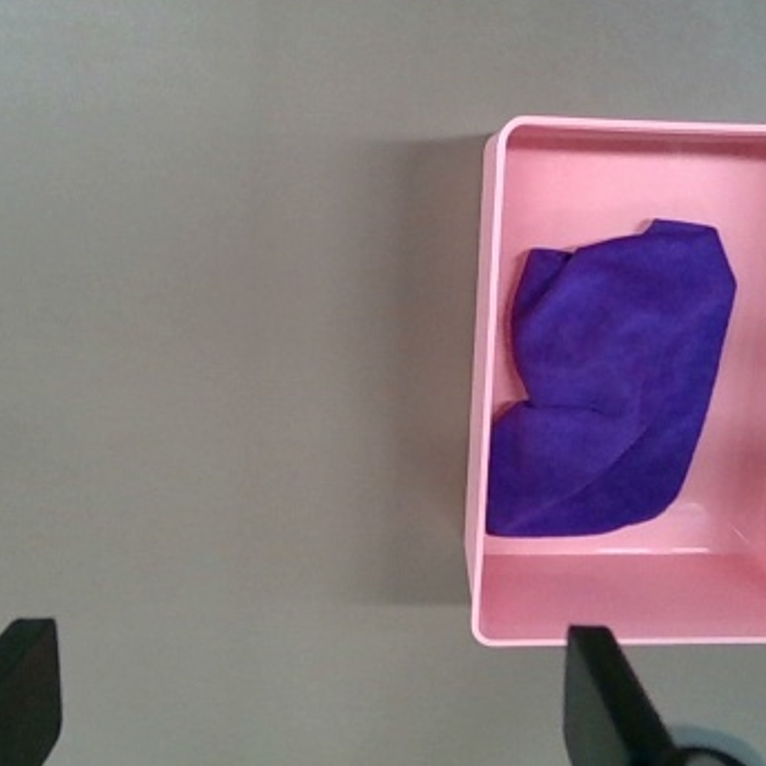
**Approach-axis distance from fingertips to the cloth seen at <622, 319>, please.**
15.9 inches

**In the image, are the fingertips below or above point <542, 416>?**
below

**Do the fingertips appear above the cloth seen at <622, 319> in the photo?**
no

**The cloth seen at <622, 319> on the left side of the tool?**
no

